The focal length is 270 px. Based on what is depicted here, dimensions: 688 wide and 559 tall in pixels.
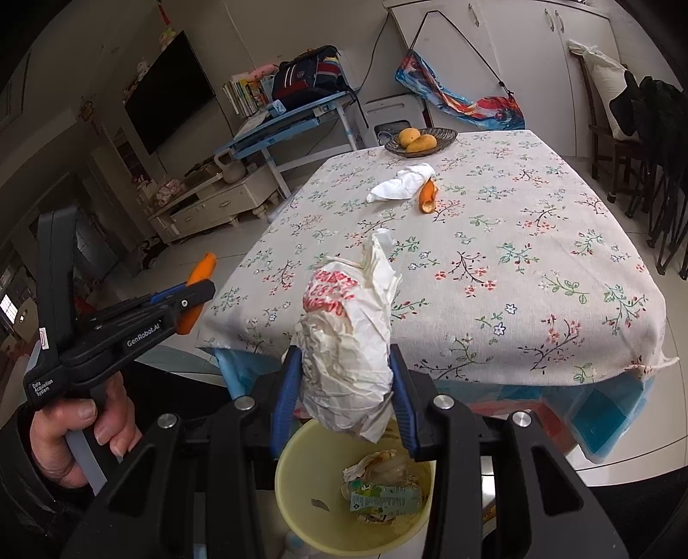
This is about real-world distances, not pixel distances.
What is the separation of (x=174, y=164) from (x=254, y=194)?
1.28 metres

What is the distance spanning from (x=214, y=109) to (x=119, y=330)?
2136mm

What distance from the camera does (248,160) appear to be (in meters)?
1.64

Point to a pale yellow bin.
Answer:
(301, 516)

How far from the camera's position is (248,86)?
1197 millimetres

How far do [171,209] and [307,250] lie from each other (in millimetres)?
2416

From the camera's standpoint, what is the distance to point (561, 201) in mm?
215

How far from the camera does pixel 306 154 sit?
1.56 meters

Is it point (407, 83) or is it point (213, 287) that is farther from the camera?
point (407, 83)

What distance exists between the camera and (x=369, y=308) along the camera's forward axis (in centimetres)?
10.8

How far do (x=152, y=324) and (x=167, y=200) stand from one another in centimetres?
242.4

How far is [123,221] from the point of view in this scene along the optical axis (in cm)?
299.8

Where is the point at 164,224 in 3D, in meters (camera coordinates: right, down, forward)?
(-1.800, -0.639, 2.146)

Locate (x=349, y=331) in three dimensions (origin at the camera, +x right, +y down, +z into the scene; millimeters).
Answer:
(2, 17, 101)

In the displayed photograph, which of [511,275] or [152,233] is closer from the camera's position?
[511,275]

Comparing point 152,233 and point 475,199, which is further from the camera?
point 152,233

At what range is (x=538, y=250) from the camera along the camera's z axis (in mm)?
186

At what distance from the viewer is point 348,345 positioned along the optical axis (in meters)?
0.10
